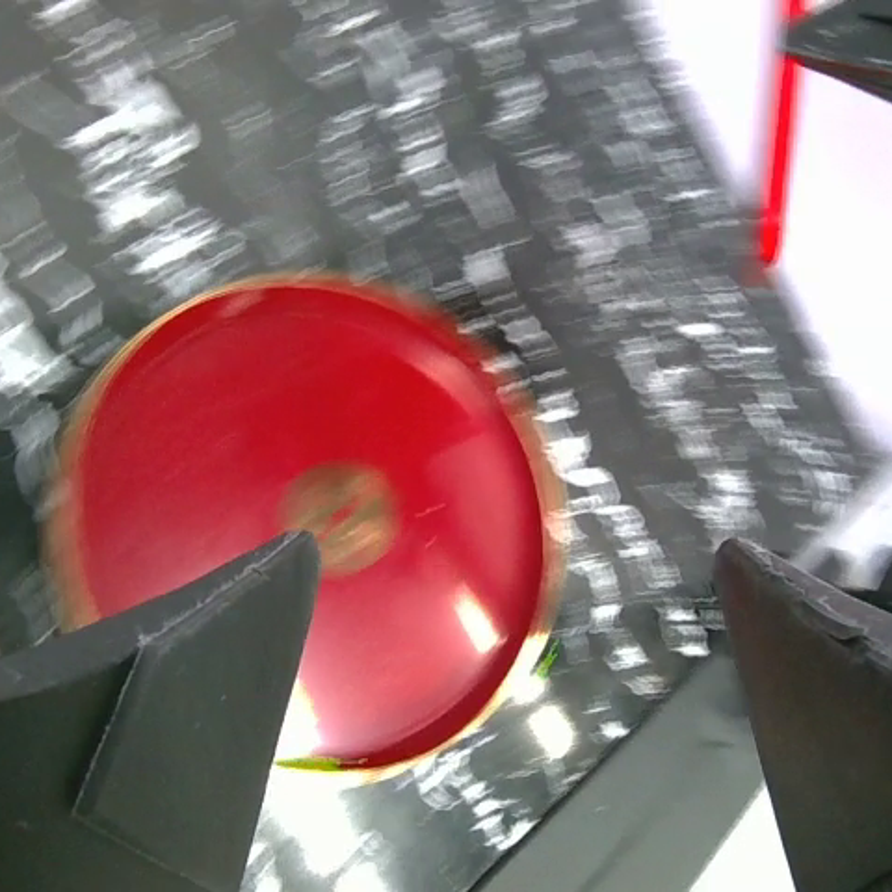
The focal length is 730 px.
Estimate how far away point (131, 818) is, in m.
0.080
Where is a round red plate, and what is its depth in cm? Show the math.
Position in the image: (329, 409)
Opposite edges: (102, 372), (539, 647)
Span in pixels = √((539 - 102)² + (647 - 372)²) = 516 px
True span ≈ 30.3 cm
Distance from the camera = focal length × true span / span in pixels = 730 × 30.3 / 516 = 42.9 cm
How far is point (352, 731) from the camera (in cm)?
42.1
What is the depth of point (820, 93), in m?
0.750
